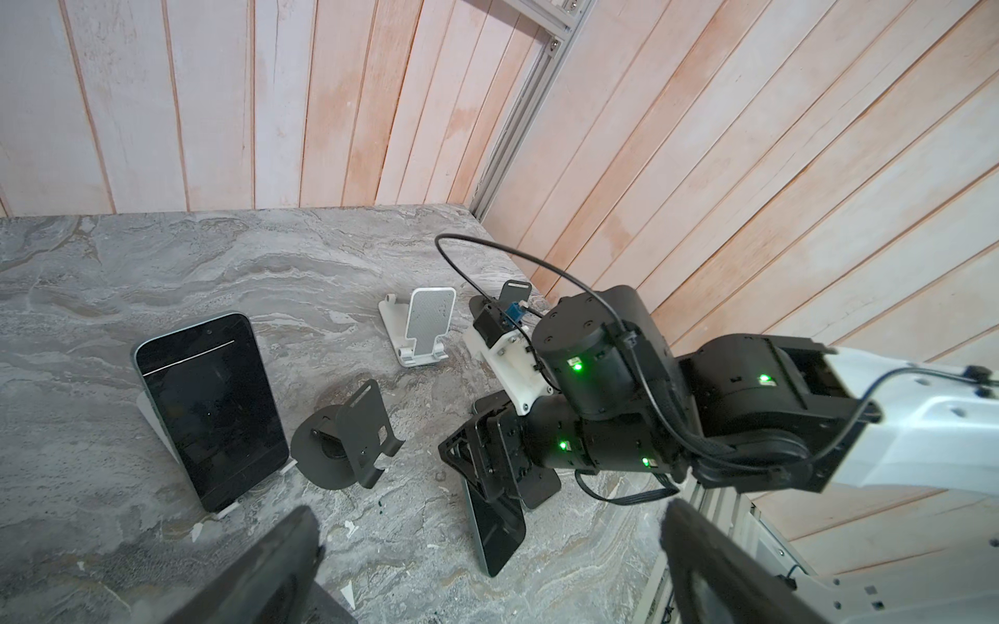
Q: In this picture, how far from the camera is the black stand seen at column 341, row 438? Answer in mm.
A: 306
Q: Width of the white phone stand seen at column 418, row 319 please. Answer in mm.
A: 90
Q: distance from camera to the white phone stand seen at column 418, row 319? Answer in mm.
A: 449
